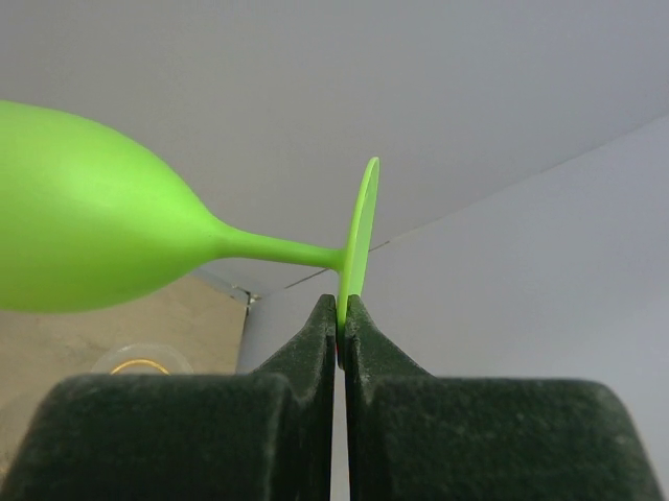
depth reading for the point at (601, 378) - 37.3 cm
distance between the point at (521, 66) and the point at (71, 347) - 59.1 cm
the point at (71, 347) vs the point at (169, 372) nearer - the point at (169, 372)
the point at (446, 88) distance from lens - 43.6 cm
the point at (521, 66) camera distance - 41.4 cm
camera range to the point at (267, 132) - 48.5 cm
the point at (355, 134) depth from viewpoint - 48.7 cm
